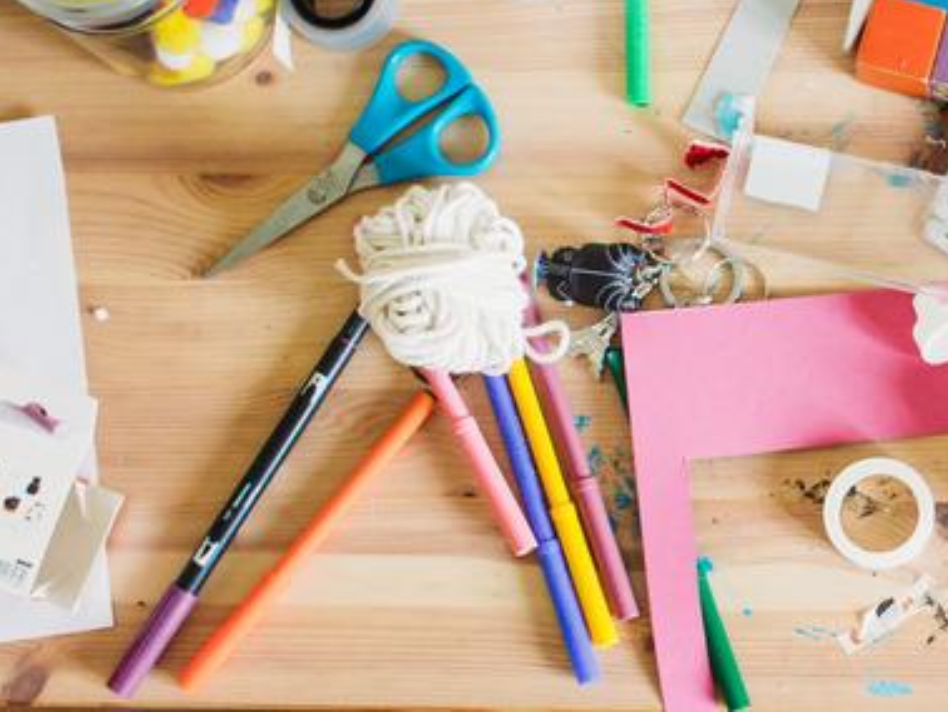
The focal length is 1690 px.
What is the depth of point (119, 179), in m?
0.689
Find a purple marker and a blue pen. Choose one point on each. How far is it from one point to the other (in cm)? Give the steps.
Purple marker: at (237, 510), depth ≈ 66.1 cm
Blue pen: at (542, 532), depth ≈ 66.1 cm
Difference in the image plane ≈ 12.0 cm
Depth difference = 66.1 - 66.1 = 0.0 cm
Total distance = √(difference in the image plane² + depth difference²) = √(12.0² + 0.0²) = 12.0 cm
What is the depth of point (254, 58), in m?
0.690
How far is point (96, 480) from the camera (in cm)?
67.4
